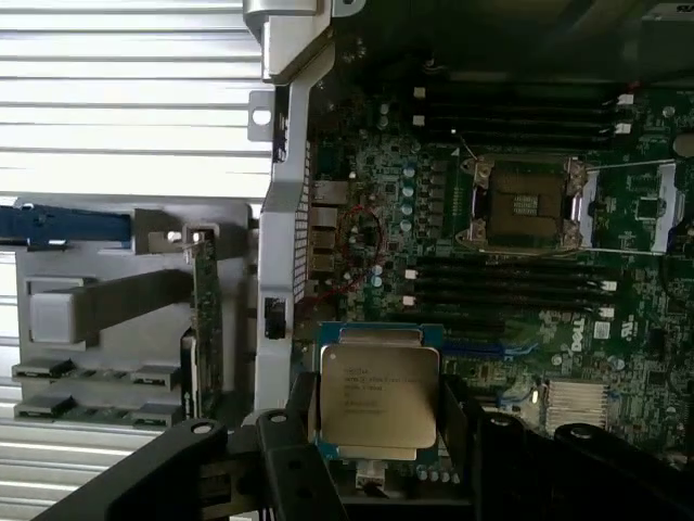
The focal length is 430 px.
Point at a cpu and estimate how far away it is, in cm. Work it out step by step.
Position in the image: (376, 395)
Opposite edges: (375, 454), (379, 324)
Size in the image = √((379 − 375)² + (454 − 324)²) = 130 px
Real size ≈ 4.2 cm
Distance = focal length × real size ÷ size in the image = 430 × 4.2 ÷ 130 = 13.9 cm
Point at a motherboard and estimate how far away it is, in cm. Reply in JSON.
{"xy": [651, 315], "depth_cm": 33.5}
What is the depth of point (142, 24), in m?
0.359
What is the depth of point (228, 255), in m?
0.365
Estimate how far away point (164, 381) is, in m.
0.362
